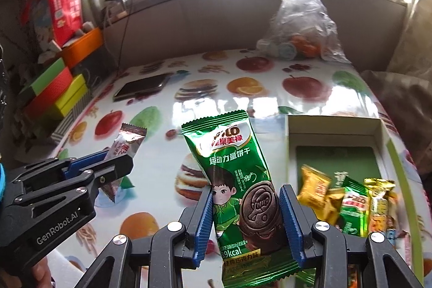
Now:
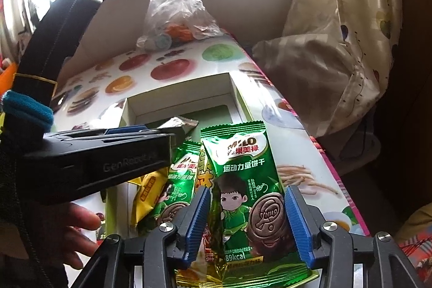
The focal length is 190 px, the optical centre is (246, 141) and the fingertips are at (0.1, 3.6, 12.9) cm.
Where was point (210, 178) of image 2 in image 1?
[384, 220]
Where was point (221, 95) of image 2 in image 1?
[365, 135]
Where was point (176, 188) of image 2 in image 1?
[348, 223]
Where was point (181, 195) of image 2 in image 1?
[352, 230]
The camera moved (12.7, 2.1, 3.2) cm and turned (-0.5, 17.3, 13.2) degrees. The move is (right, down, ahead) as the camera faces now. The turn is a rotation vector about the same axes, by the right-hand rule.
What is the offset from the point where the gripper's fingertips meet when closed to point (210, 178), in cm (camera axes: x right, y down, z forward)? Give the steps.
In image 1: (384, 220)
Lens distortion: too large to triangulate
Estimated depth ≈ 13.6 cm
Right of the camera = (x − centre x) × depth ÷ focal length = (210 − 246) × 13.6 ÷ 190 = -2.6 cm
Down from the camera = (y − centre y) × depth ÷ focal length = (178 − 141) × 13.6 ÷ 190 = 2.6 cm
From the fingertips = (right, down, depth) − fingertips = (-2.6, 2.6, 13.6) − (0.1, 3.6, 12.9) = (-2.7, -1.0, 0.7) cm
Between the fingers? maybe
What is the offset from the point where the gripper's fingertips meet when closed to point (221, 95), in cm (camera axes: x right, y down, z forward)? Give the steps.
In image 1: (365, 135)
Lens distortion: too large to triangulate
Estimated depth ≈ 25.9 cm
Right of the camera = (x − centre x) × depth ÷ focal length = (221 − 246) × 25.9 ÷ 190 = -3.4 cm
Down from the camera = (y − centre y) × depth ÷ focal length = (95 − 141) × 25.9 ÷ 190 = -6.3 cm
From the fingertips = (right, down, depth) − fingertips = (-3.4, -6.3, 25.9) − (0.1, 3.6, 12.9) = (-3.5, -9.9, 13.0) cm
Between the fingers? no
